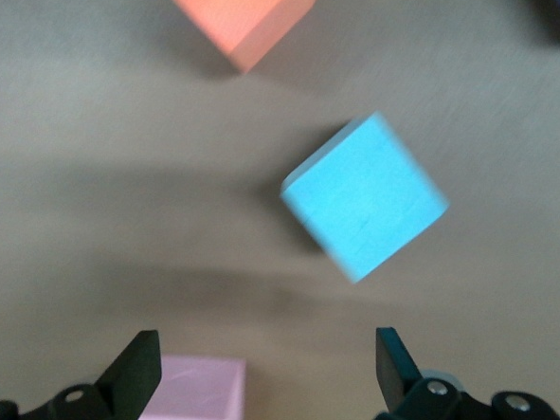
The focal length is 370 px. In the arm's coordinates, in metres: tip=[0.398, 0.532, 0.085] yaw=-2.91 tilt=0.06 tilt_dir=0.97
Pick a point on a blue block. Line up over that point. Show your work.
Blue block: at (363, 197)
Where the gripper would land: (281, 266)
Error right in the image: about 0.046 m
Error up in the image: about 0.056 m
Image right, in the arm's axes = (cos(yaw), sin(yaw)) = (cos(-2.91), sin(-2.91)) = (-0.973, -0.230)
Image up, in the arm's axes = (-sin(yaw), cos(yaw)) = (0.230, -0.973)
Move = error right * image right + error up * image up = 0.046 * (-0.973, -0.230) + 0.056 * (0.230, -0.973) = (-0.032, -0.065) m
Goal = tip + move = (0.398, 0.532) + (-0.032, -0.065) = (0.366, 0.467) m
Length of the move = sqrt((-0.032)^2 + (-0.065)^2) = 0.072 m
Already lined up (within 0.02 m)? 0.072 >= 0.02, so no
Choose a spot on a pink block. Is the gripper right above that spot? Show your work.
Pink block: at (201, 390)
Where the gripper would land: (281, 266)
Error right in the image: about -0.050 m
Error up in the image: about -0.072 m
Image right, in the arm's axes = (cos(yaw), sin(yaw)) = (cos(-2.91), sin(-2.91)) = (-0.973, -0.230)
Image up, in the arm's axes = (-sin(yaw), cos(yaw)) = (0.230, -0.973)
Move = error right * image right + error up * image up = -0.050 * (-0.973, -0.230) + (-0.072) * (0.230, -0.973) = (0.032, 0.082) m
Goal = tip + move = (0.398, 0.532) + (0.032, 0.082) = (0.430, 0.614) m
Length of the move = sqrt(0.032^2 + 0.082^2) = 0.088 m
Lined up (within 0.02 m)? 0.088 >= 0.02, so no
